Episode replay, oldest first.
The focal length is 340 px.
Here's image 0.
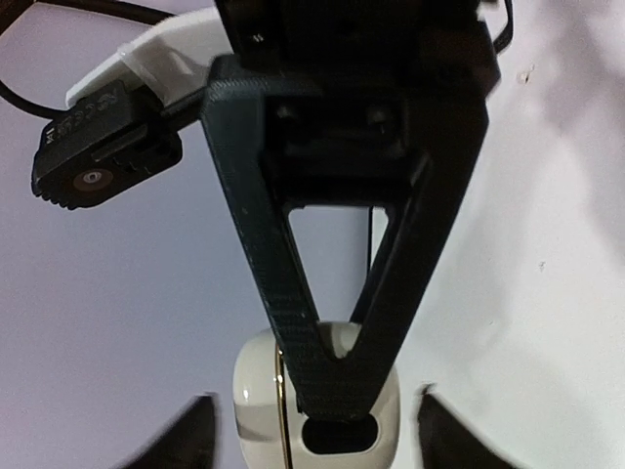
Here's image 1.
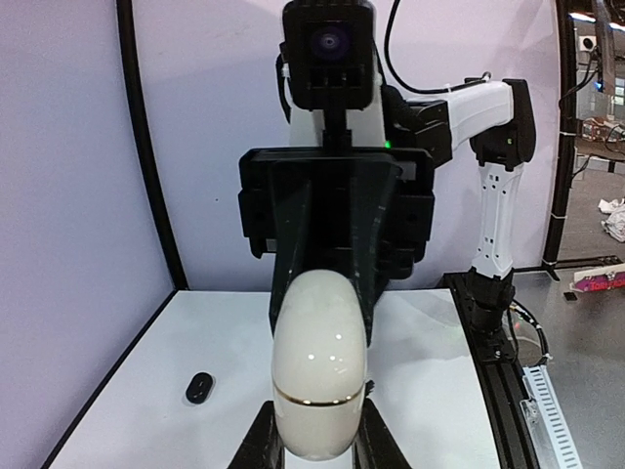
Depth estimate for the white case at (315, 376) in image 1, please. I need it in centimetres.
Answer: The camera's distance to the white case at (315, 376) in image 1 comes out to 7.1 cm.
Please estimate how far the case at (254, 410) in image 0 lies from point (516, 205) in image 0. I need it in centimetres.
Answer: The real-world distance between the case at (254, 410) in image 0 and point (516, 205) in image 0 is approximately 39.2 cm.
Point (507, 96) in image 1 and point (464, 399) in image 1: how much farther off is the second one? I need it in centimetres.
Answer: Relative to point (507, 96) in image 1, point (464, 399) in image 1 is further back by 10.9 cm.
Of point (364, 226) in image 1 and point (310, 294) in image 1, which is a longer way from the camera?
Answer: Between point (364, 226) in image 1 and point (310, 294) in image 1, the more distant from the lens is point (364, 226) in image 1.
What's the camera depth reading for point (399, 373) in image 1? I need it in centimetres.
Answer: Measured from the camera, point (399, 373) in image 1 is 53.5 cm away.
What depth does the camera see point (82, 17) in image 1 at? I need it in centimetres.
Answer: Point (82, 17) in image 1 appears at a camera distance of 49.4 cm.
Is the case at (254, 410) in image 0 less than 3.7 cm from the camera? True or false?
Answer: false
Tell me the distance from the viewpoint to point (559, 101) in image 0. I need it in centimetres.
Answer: The camera sees point (559, 101) in image 0 at a depth of 30.5 cm.
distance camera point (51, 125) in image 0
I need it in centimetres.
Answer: Point (51, 125) in image 0 sits 9.0 cm from the camera.
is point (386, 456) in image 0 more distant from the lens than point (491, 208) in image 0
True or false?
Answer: false
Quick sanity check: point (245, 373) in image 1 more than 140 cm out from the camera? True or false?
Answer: false
